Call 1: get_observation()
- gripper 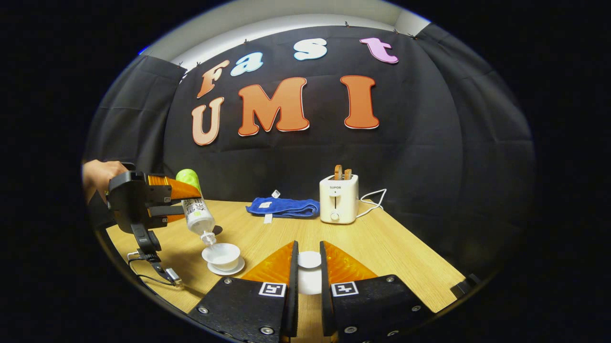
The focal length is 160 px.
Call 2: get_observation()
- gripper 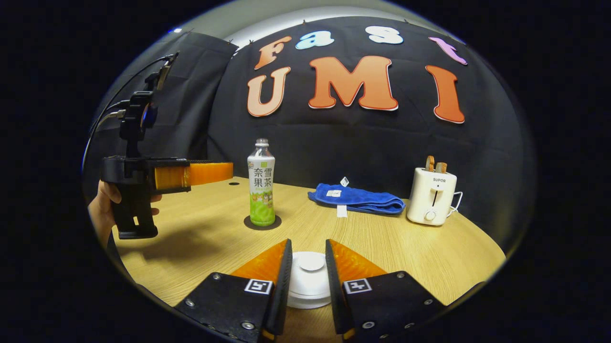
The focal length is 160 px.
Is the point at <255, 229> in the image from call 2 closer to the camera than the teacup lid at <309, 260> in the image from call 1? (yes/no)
no
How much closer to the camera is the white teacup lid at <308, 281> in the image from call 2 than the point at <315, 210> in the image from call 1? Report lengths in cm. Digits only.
45.0
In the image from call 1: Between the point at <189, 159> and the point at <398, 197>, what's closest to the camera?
point at <398, 197>
